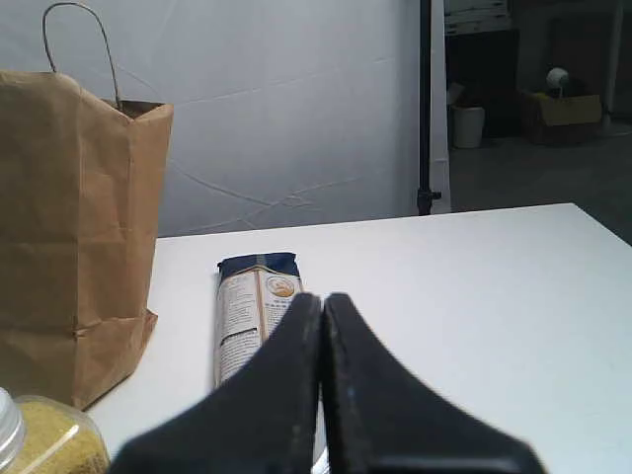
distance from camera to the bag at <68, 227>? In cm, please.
37.9
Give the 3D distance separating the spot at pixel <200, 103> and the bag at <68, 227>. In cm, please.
61.7
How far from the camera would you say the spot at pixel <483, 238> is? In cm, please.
68.0
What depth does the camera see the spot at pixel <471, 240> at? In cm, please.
67.6
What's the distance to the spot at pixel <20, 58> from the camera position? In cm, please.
88.2
